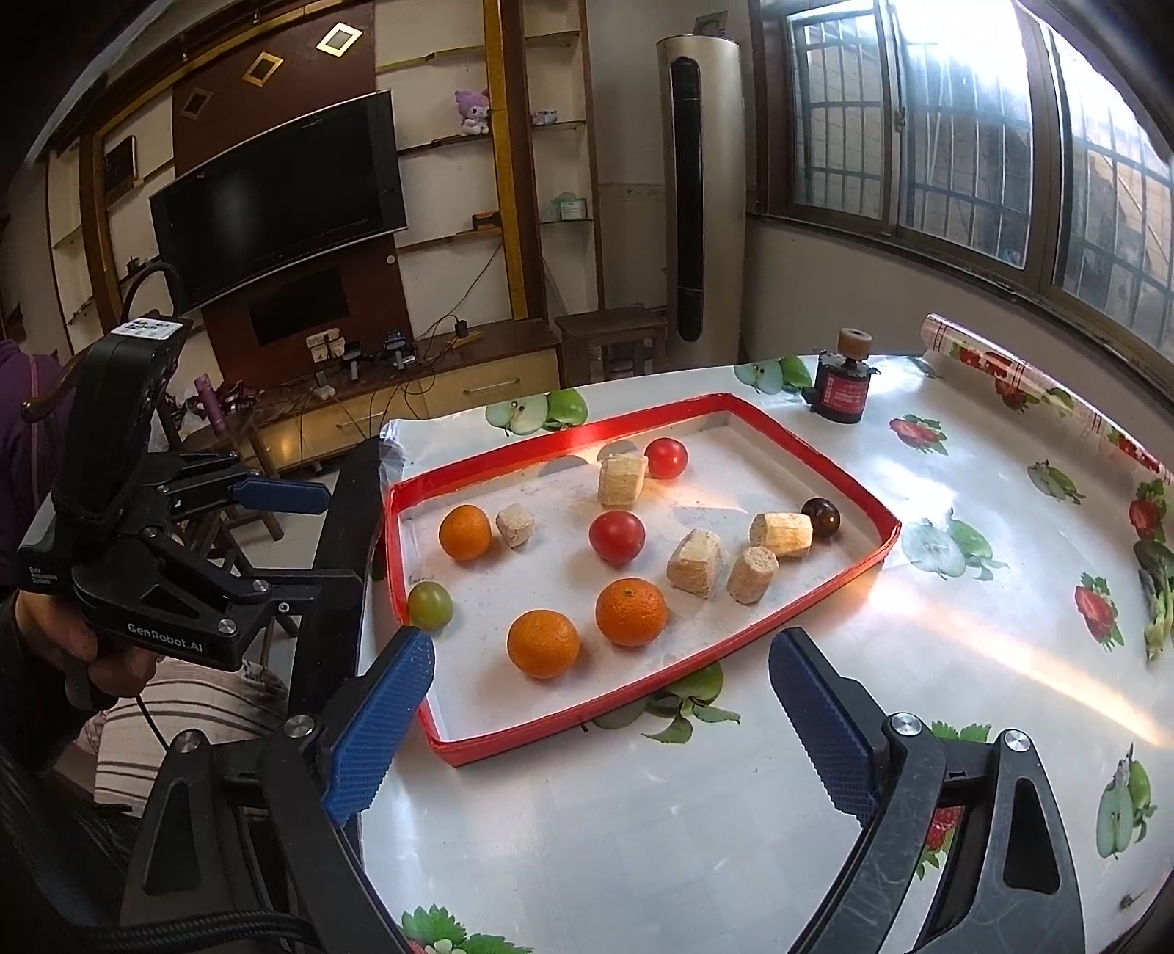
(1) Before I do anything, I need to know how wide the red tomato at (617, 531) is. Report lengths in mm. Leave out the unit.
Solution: 32
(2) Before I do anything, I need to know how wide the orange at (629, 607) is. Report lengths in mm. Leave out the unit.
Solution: 36
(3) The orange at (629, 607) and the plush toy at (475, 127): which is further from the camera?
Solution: plush toy
